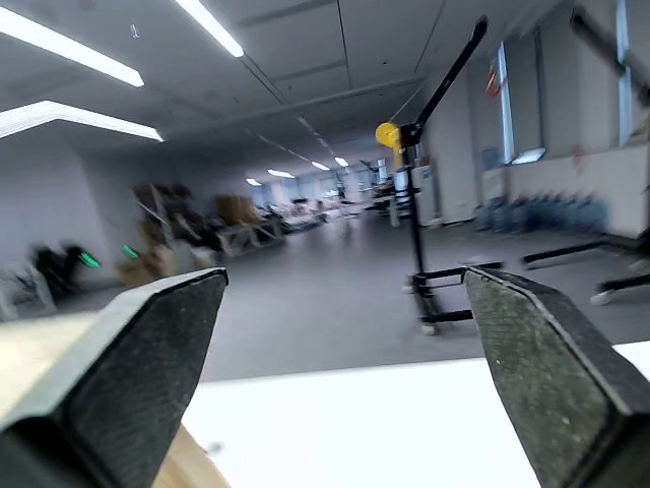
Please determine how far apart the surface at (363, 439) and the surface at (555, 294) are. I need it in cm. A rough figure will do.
33 cm
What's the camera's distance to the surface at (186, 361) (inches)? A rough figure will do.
3 in
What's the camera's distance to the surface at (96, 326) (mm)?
61 mm
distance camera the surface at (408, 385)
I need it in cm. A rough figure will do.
41 cm
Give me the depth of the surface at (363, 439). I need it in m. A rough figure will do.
0.34 m
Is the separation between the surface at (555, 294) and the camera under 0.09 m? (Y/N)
Y
